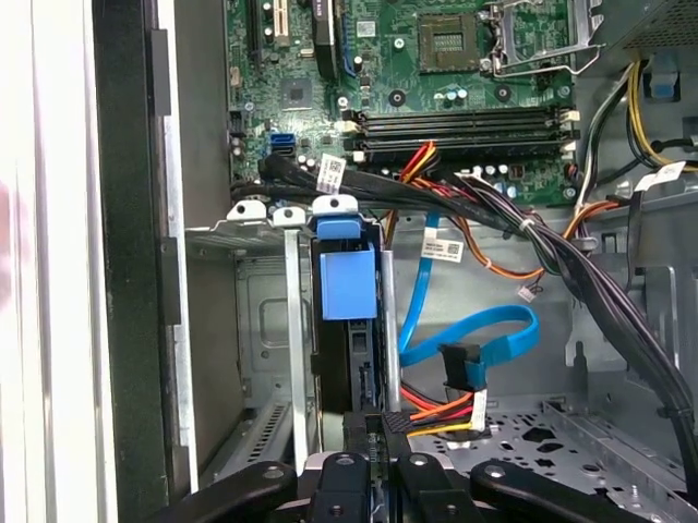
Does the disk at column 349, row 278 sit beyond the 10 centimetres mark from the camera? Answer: yes
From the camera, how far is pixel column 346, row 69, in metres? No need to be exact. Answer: 0.29 metres
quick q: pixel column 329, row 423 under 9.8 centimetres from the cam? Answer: no
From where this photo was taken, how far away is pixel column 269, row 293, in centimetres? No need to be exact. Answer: 32 centimetres
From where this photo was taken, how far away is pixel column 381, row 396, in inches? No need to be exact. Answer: 7 inches
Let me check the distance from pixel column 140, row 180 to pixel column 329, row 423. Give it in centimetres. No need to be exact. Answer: 11 centimetres
